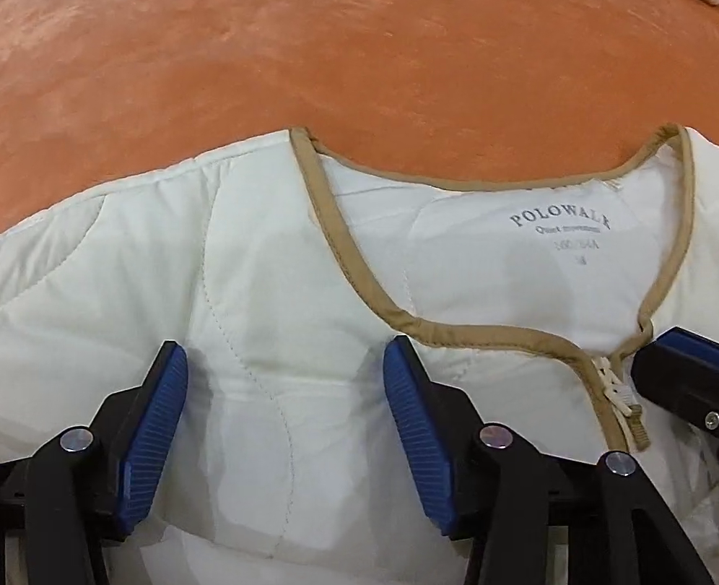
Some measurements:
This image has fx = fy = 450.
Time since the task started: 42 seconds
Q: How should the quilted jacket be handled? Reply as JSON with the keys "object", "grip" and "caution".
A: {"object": "quilted jacket", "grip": "pinch a fold of the fabric gently", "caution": "avoid snagging or pulling on the zipper"}
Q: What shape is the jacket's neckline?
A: Rounded, curved opening
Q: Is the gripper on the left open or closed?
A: The gripper on the left is open, with its two fingers apart.
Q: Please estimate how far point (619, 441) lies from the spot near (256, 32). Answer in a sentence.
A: That's roughly 10.3 in.
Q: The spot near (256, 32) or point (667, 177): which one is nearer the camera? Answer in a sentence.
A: The closer one is point (667, 177).
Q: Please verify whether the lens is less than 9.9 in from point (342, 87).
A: Yep
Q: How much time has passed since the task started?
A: 42 seconds
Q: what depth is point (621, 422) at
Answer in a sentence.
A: The depth is 4.4 in.
